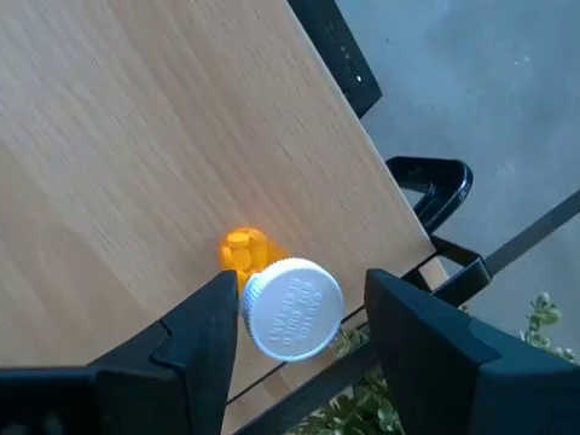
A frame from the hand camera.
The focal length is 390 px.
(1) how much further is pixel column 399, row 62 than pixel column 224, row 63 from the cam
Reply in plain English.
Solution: Something like 0.974 m.
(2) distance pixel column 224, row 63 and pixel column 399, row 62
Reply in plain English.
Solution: 1.096 m
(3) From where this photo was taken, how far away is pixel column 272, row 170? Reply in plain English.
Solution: Roughly 0.158 m.
